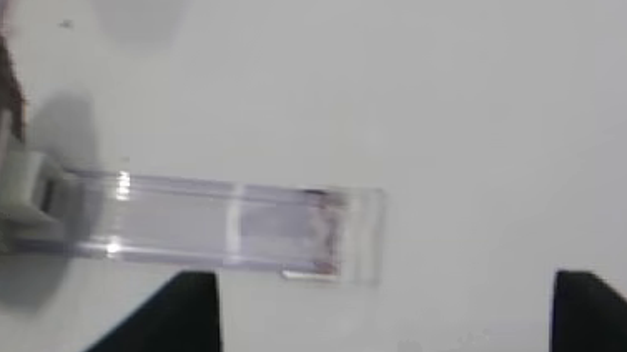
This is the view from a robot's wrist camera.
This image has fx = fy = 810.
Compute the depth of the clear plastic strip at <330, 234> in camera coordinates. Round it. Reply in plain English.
It's roughly 32 cm from the lens.
